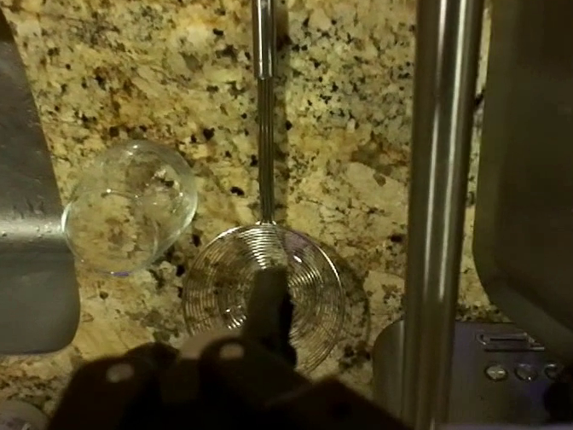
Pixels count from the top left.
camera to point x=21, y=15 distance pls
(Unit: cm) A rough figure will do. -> It's roughly 51 centimeters from the lens.
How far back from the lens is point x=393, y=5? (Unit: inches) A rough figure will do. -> Maybe 18 inches.
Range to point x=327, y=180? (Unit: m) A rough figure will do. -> About 0.53 meters from the camera.
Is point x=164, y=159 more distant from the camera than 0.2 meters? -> yes
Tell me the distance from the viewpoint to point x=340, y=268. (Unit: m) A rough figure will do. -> Estimated at 0.56 meters.
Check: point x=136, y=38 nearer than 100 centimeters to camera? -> yes
